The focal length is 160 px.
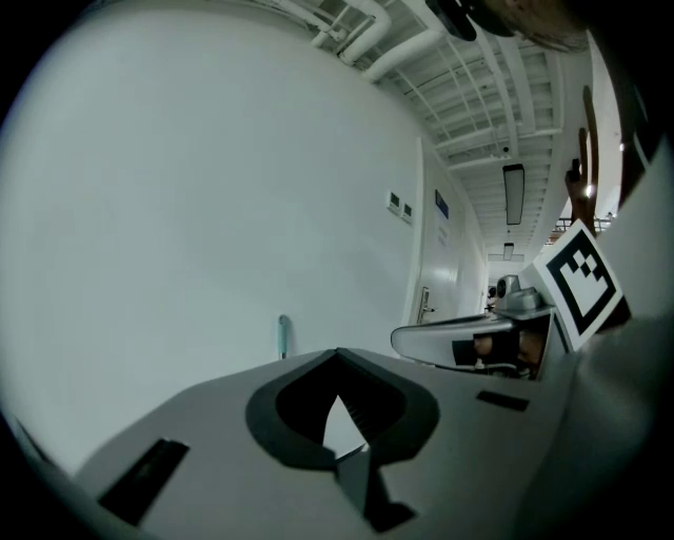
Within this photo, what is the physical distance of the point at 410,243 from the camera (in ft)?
2.508

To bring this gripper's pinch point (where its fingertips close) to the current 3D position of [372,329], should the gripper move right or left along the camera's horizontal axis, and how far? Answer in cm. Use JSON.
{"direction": "right", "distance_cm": 13.4}

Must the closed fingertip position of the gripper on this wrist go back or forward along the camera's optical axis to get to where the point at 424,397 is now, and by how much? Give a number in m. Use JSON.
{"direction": "back", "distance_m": 0.060}

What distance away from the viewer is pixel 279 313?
398 mm

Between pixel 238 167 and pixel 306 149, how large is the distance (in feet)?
0.700

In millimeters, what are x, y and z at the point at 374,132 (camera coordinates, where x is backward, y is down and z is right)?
(-583, -630, 167)

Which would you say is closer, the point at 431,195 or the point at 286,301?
the point at 286,301

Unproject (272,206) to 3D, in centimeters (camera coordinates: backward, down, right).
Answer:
(-37.0, -16.2, -16.6)

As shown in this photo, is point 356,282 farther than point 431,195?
No

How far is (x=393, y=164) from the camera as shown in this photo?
0.666 meters

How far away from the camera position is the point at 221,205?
0.980 ft

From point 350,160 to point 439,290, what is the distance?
1.033 m

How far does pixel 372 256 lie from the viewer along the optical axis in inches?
23.50

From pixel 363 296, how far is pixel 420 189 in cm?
70.8

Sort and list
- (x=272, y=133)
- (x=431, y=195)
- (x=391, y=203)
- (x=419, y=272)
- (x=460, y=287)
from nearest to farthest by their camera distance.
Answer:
(x=272, y=133) < (x=391, y=203) < (x=419, y=272) < (x=431, y=195) < (x=460, y=287)

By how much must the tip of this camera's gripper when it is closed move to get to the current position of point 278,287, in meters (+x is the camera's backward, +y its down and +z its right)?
(-0.284, -0.009, -0.160)

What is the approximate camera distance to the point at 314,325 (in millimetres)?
463

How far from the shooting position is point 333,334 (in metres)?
0.507

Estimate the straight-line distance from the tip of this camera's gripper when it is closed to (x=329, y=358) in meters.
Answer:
0.021

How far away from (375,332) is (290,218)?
54.8 cm

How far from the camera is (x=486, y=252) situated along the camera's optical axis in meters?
3.148

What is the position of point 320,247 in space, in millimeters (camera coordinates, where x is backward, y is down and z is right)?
(-462, -67, -50)

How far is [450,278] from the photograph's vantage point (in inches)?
47.04

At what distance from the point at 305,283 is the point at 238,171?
0.339m

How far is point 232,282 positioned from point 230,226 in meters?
0.128

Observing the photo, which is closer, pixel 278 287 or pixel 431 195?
pixel 278 287

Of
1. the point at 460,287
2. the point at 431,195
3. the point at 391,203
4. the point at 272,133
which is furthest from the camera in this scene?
the point at 460,287
